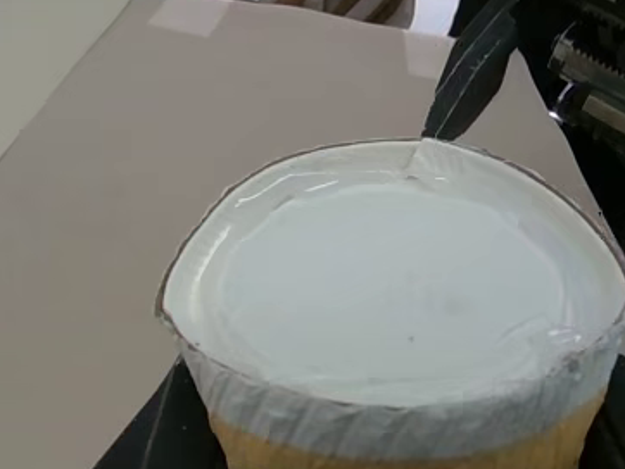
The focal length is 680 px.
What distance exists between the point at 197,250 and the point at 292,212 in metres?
0.01

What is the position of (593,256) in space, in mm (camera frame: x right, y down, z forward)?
(30, 2, 73)

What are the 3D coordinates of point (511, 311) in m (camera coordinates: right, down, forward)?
(0.020, 0.008, 0.067)

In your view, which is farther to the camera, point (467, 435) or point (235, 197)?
point (235, 197)

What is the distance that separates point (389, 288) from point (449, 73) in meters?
0.14

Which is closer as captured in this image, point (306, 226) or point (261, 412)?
point (261, 412)

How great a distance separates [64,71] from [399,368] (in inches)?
19.59

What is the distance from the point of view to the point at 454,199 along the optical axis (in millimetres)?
83

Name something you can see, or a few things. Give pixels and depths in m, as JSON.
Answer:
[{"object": "held cup", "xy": [397, 331], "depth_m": 0.064}]

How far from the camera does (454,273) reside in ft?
0.24

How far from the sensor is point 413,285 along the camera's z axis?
0.07m

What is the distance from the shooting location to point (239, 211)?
0.272 ft

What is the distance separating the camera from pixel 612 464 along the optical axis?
6.3 centimetres

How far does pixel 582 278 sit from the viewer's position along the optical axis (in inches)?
2.77

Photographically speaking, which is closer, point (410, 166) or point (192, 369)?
point (192, 369)

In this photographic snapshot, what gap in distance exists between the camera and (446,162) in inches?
3.42

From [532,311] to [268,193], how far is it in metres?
0.04

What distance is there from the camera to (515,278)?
0.07 m
